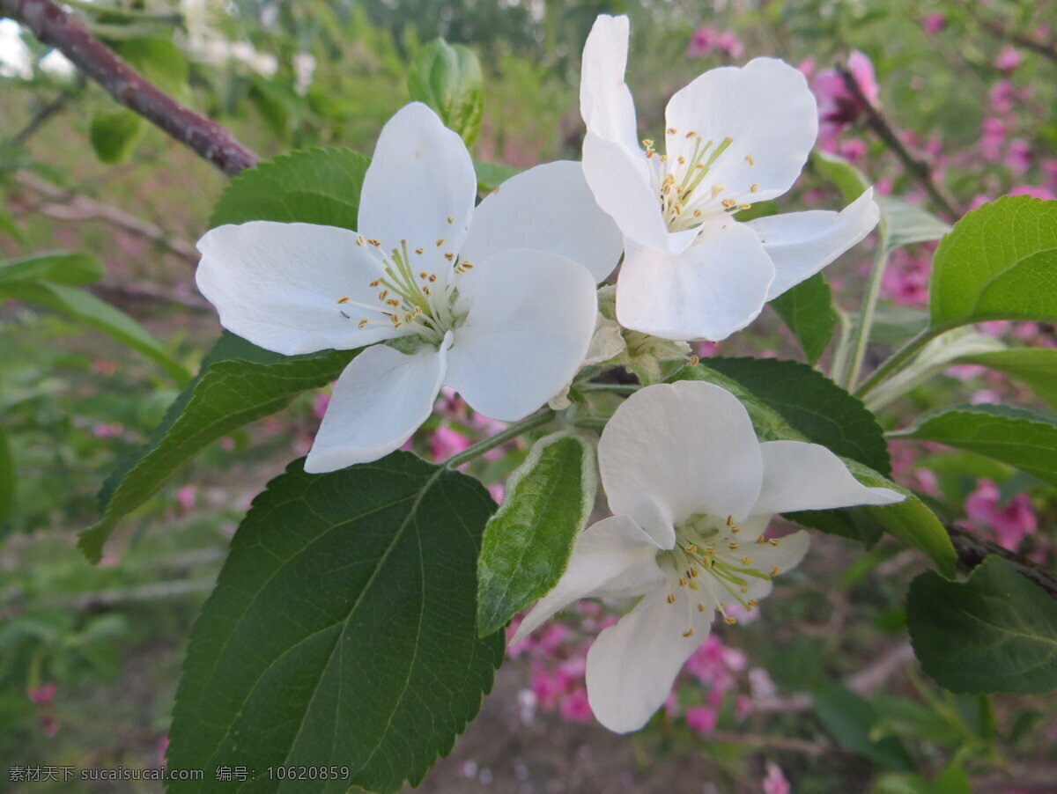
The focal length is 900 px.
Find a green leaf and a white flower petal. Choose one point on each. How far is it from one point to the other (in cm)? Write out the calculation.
Green leaf: at (835, 430), depth ≈ 9.4 cm
White flower petal: at (291, 286), depth ≈ 9.1 cm
Offset in the image plane ≈ 5.8 cm
Depth offset = 9.4 - 9.1 = 0.3 cm
Distance = sqrt(offset in the image plane^2 + depth offset^2) = sqrt(5.8^2 + 0.3^2) = 5.8 cm
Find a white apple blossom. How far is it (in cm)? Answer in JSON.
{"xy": [423, 287], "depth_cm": 9.2}
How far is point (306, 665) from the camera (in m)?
0.085
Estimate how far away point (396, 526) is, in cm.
9.0
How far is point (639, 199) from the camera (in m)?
0.075
